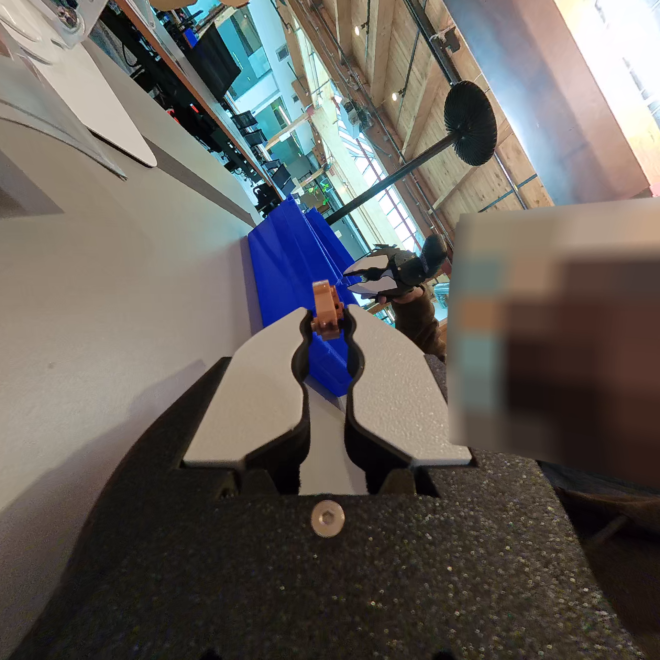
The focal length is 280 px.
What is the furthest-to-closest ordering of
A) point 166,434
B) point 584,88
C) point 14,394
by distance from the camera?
point 584,88
point 14,394
point 166,434

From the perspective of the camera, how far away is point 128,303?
0.156 m

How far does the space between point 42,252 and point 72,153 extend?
4.20 inches

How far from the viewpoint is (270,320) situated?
0.318 meters

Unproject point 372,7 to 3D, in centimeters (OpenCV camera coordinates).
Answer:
(60.6, -465.0, 398.7)

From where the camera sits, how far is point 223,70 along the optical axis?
2.469 meters

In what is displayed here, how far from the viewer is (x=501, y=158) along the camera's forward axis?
11.554ft

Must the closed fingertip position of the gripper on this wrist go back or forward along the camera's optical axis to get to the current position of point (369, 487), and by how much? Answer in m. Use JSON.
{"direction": "forward", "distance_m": 0.188}

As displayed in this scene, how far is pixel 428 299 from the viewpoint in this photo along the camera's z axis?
23.14 inches

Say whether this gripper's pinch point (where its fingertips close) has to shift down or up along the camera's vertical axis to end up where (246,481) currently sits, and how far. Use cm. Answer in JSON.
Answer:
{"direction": "down", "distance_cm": 4.1}

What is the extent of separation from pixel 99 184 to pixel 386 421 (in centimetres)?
24.5

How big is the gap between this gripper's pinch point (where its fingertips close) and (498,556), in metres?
0.113

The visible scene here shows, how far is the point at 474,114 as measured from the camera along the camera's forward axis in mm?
1379

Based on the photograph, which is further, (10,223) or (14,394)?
(10,223)

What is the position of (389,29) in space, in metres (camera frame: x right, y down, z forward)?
(0.894, -4.502, 4.152)

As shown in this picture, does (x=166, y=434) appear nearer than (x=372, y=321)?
Yes

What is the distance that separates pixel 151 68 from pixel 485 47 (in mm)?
2028

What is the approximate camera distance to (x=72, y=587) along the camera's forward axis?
4.5 centimetres

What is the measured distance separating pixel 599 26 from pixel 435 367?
8.945ft

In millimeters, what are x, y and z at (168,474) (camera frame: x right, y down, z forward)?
(-35, 32, 60)

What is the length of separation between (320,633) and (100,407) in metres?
0.119

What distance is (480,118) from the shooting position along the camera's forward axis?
4.482 ft

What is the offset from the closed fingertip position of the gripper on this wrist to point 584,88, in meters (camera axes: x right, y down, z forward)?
(1.609, -1.512, 1.603)

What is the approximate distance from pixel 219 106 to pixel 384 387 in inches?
125.80

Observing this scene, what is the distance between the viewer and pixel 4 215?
0.120m

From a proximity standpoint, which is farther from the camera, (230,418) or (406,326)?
(406,326)

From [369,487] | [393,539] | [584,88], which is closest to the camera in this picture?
[393,539]
